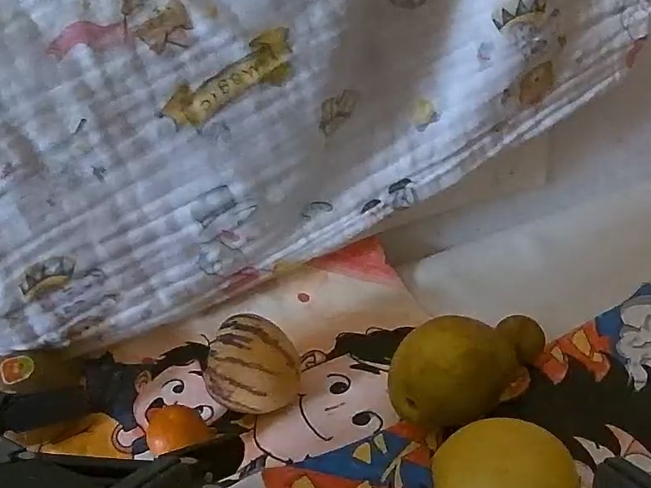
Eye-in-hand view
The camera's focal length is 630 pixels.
If I put my fingers on the right side of the orange at column 174, row 428, from the camera's view, are they between the orange at column 174, row 428 and the yellow fruit at column 507, row 480?
A: yes
B: no
A: yes
In a NumPy image array indexed as img[row, col] with row 0 at the top, is the row index of the striped tan melon at column 252, row 376 smaller than that of the yellow fruit at column 507, row 480?
A: yes
B: no
A: yes
If things can only be pushed rightward in the camera's view, which of the striped tan melon at column 252, row 376 or the yellow fruit at column 507, row 480 should be pushed to widen the gap between them?
A: the striped tan melon
B: the yellow fruit
B: the yellow fruit
Treated as a south-up map, would the striped tan melon at column 252, row 376 lie to the north of the yellow fruit at column 507, row 480?
A: yes
B: no
B: no
Is the orange at column 174, row 428 lost if only the left half of the frame is kept?
A: no
B: yes
A: no
